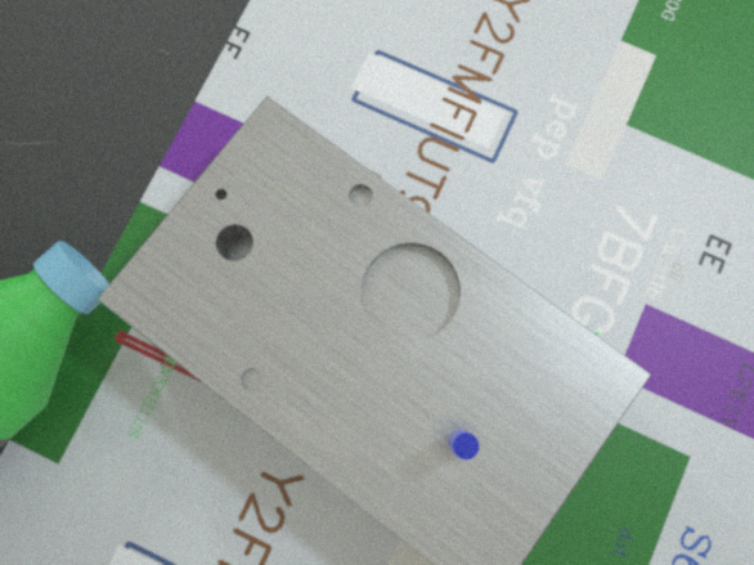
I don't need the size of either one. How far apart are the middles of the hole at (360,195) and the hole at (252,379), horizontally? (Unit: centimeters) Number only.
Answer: 8.4
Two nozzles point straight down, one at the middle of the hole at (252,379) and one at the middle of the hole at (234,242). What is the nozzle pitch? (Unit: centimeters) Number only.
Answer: 5.5
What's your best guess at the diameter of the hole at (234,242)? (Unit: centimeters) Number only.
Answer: 1.5
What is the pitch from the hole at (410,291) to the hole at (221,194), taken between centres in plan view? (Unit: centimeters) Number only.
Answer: 8.6
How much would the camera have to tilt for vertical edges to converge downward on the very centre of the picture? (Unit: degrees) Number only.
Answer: 9
